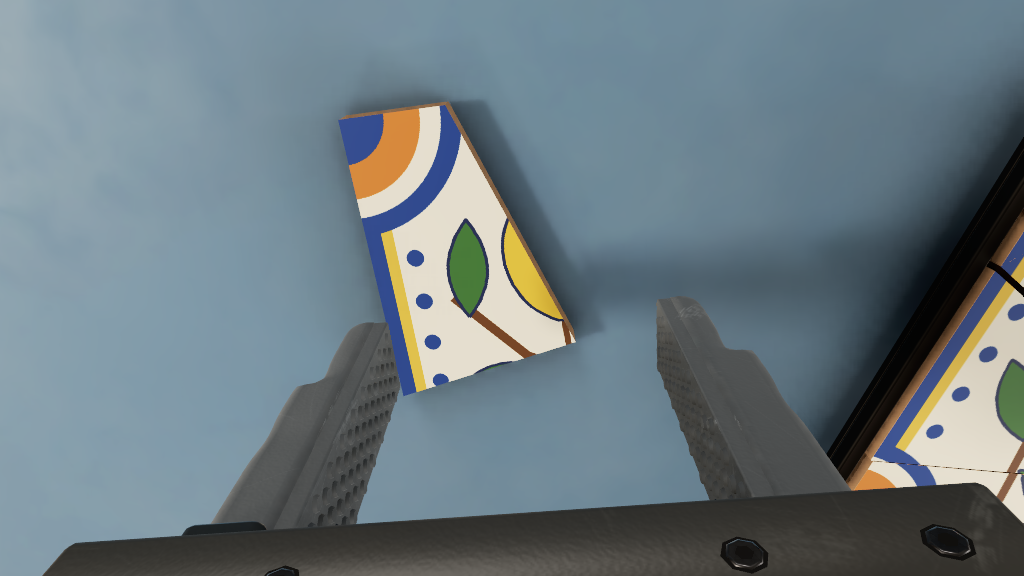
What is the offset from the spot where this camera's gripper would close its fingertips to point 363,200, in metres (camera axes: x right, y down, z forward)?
(-0.048, -0.041, 0.026)

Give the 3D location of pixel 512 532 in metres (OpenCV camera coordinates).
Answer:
(0.000, 0.028, 0.072)

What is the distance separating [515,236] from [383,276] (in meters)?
0.044

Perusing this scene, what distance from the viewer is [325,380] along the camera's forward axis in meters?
0.134

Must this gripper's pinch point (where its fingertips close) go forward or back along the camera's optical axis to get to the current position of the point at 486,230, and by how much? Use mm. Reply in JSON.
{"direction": "forward", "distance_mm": 30}

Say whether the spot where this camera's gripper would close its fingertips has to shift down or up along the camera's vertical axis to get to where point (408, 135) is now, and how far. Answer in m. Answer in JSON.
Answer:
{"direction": "up", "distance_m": 0.059}

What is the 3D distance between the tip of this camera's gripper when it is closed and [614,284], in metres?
0.058

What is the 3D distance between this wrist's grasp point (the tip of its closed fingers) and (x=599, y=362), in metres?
0.065

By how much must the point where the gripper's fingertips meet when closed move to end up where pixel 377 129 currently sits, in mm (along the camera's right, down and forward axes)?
(-42, -60, 18)

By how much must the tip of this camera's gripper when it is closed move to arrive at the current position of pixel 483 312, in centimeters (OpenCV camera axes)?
(-1.2, -0.7, 4.1)

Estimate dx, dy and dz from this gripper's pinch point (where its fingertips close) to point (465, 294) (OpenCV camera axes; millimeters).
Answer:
(-18, -12, 38)

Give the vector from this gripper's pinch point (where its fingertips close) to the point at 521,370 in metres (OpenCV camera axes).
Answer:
(0.000, 0.015, 0.059)

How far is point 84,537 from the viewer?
0.255 m

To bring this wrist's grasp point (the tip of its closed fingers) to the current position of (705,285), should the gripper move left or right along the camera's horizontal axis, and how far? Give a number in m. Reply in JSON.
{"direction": "right", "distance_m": 0.061}

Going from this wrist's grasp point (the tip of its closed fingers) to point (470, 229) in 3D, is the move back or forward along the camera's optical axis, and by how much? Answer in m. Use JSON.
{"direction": "forward", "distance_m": 0.030}

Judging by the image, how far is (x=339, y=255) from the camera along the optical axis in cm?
20.6

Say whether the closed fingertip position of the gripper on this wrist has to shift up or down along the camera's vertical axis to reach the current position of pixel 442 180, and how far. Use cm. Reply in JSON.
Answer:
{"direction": "up", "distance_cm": 4.7}

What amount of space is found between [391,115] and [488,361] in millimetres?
85

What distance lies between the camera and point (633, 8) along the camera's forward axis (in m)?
0.176

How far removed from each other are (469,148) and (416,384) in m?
0.083
